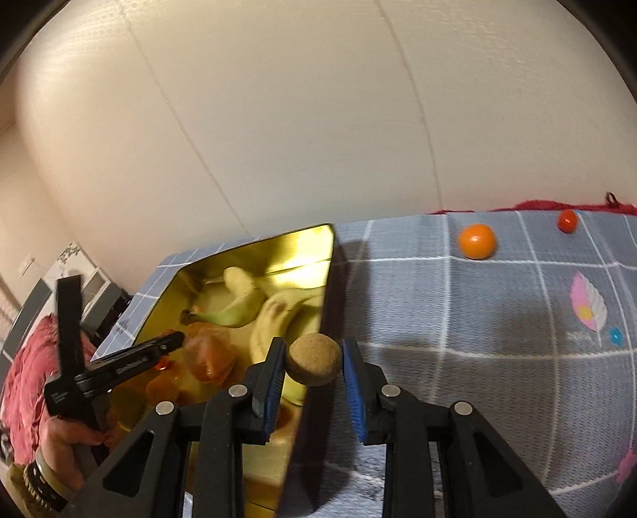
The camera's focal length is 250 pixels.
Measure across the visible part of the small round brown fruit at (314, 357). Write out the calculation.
True size ≈ 2.6 cm
Edge pixels: (314, 332), (314, 387)
Size in the image = 387 - 332 = 55 px
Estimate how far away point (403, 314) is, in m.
0.206
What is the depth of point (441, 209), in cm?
31.3
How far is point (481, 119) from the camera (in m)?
0.196
